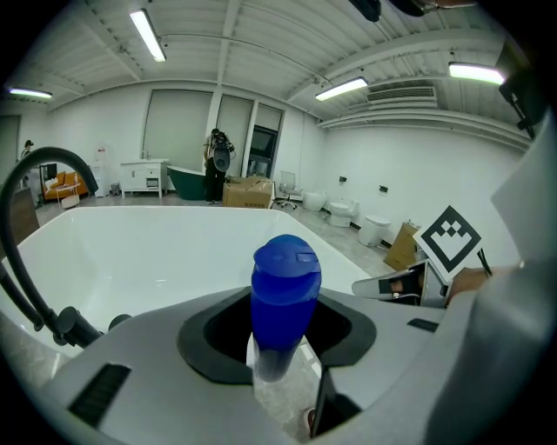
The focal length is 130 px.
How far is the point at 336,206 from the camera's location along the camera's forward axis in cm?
258.7

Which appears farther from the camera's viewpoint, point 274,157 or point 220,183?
point 274,157

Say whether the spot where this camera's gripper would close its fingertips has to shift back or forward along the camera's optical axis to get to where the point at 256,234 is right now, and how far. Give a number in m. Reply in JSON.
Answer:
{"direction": "forward", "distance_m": 0.737}

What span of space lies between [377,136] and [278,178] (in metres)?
2.759

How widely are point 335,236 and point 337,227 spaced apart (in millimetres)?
604

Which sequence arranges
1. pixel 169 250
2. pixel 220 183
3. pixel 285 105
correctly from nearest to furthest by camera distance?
pixel 169 250, pixel 220 183, pixel 285 105

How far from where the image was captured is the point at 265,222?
856mm

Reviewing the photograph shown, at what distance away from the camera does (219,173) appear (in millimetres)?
2290

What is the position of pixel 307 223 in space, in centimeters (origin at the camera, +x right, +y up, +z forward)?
(62.0, 3.8, 252.4)

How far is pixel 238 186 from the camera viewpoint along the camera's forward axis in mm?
2148

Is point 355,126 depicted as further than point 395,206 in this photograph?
Yes

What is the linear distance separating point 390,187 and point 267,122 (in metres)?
3.437

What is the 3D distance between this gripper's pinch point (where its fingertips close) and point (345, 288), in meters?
0.394

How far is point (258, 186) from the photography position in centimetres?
208.8

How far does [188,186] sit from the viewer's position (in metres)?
2.294

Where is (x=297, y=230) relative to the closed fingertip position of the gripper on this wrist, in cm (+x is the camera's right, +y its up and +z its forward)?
(10.4, 2.7, 57.5)

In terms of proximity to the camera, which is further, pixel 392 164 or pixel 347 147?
pixel 347 147

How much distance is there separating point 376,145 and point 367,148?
22.3cm

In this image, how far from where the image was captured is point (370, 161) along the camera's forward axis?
8.066 feet

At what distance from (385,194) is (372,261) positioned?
1.604 meters

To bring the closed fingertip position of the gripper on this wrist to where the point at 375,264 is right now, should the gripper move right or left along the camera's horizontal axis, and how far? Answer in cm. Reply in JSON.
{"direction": "right", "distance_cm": 136.7}

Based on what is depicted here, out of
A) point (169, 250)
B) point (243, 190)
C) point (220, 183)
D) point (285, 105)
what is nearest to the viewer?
point (169, 250)

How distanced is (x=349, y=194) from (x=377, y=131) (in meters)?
1.663

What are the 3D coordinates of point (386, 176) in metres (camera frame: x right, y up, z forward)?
(2.307, 1.041, 2.163)

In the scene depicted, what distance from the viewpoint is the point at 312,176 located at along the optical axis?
159.76 inches

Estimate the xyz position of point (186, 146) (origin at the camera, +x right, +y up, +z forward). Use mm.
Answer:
(-2157, 1928, 2536)

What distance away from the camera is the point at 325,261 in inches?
19.83
